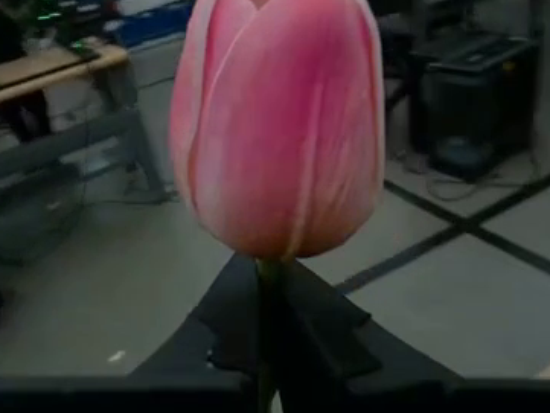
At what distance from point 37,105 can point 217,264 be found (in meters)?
1.329

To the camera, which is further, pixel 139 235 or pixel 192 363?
pixel 139 235

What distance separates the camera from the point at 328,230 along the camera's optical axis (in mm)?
88

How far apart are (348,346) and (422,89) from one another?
258.1 centimetres

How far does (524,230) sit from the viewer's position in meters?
2.056

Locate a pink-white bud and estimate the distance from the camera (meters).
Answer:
(276, 101), 0.079 meters

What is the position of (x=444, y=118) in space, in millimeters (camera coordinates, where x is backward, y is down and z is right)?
(-2437, -424, 801)

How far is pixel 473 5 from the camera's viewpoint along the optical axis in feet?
12.144

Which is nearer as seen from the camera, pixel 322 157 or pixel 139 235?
pixel 322 157

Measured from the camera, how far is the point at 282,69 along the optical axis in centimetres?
7.8

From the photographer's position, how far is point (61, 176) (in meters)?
2.803

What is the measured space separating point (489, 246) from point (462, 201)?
0.334 meters

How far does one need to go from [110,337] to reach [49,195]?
1203 mm

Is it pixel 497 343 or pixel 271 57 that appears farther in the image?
pixel 497 343

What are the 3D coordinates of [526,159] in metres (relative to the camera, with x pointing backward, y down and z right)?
(-2.518, -0.232, 1.215)

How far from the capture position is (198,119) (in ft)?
0.275

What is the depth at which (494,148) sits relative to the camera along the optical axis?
2.430 m

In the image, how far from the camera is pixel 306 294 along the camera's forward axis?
0.084 m
